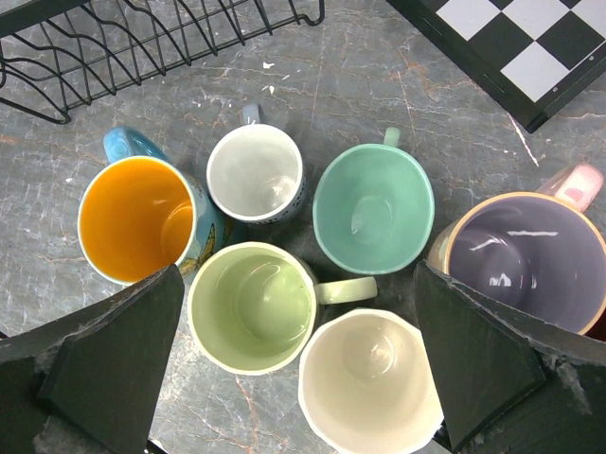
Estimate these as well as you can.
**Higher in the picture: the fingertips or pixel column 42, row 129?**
pixel column 42, row 129

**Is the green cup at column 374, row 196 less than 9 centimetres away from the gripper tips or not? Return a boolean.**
false

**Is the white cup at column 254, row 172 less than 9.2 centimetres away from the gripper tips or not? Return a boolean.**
false

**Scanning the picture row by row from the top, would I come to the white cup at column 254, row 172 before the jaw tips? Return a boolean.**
true

